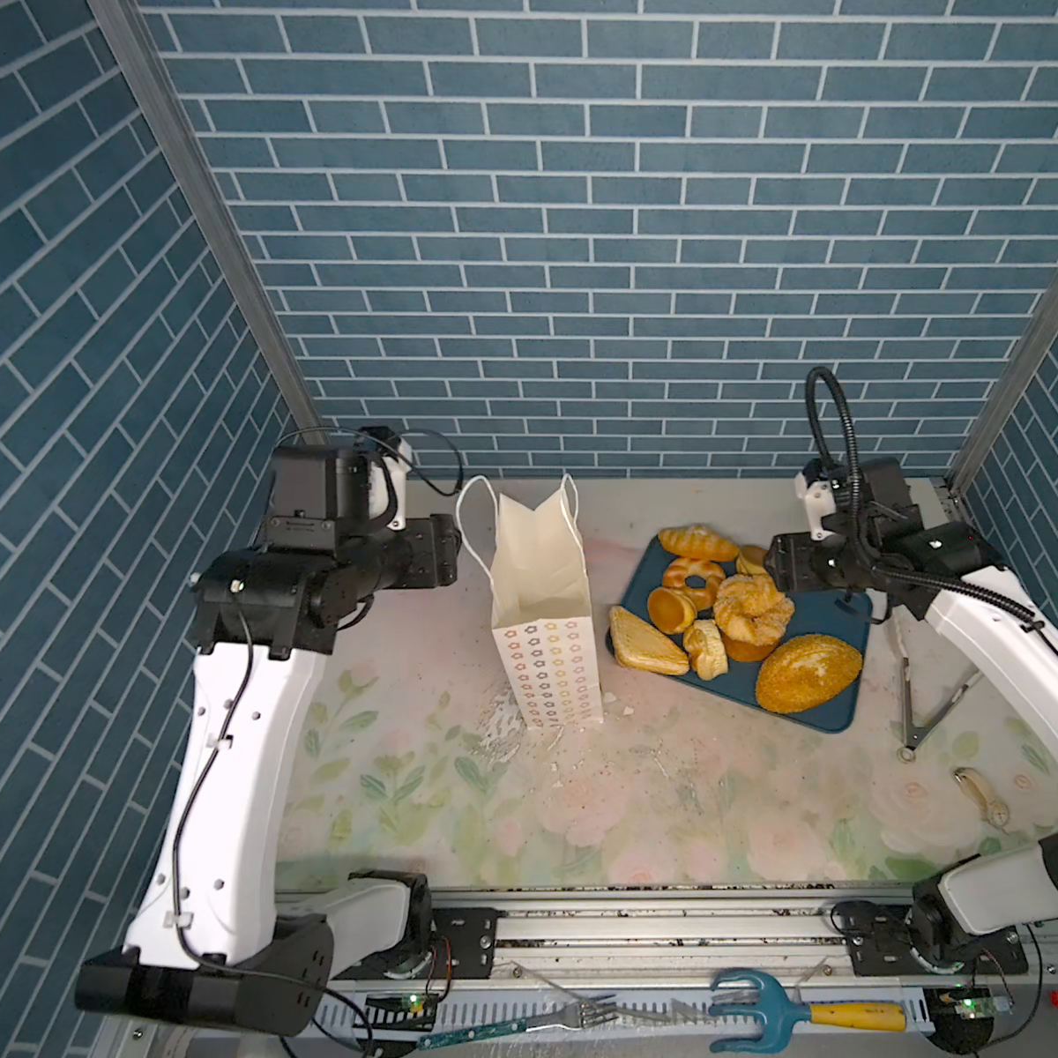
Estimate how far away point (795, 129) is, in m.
0.817
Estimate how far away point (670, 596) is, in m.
0.994
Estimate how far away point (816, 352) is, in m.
1.065
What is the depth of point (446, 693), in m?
0.967
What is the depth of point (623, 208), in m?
0.890
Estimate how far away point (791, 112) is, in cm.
80.1
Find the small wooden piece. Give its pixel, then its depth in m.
(993, 811), 0.834 m
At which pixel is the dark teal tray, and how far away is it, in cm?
(849, 622), 103.3 cm
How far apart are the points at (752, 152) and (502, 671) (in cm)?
73.2
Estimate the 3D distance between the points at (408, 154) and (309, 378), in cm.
43.1
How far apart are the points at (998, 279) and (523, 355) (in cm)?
74.3
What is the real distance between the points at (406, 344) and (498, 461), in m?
0.278
